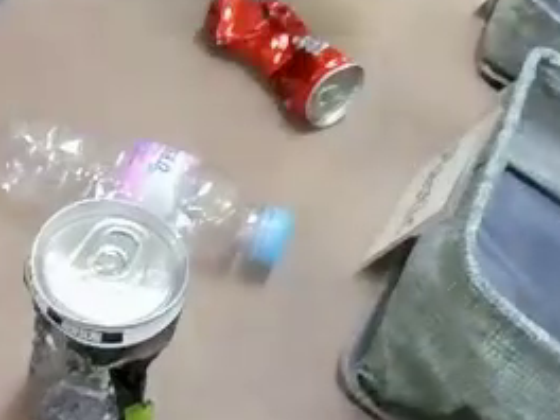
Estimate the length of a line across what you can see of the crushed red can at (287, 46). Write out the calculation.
Actual size ≈ 4.8 cm
Endpoints: (263, 76), (306, 25)
Size in the image = √((306 - 263)² + (76 - 25)²) = 67 px
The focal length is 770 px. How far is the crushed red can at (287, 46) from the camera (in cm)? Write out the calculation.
Distance = focal length × actual size / size in the image = 770 × 4.8 / 67 = 55.2 cm
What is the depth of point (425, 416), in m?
0.392
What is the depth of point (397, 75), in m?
0.597
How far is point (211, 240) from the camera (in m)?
0.445
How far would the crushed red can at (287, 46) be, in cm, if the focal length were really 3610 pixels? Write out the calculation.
Distance = focal length × actual size / size in the image = 3610 × 4.8 / 67 = 258.6 cm
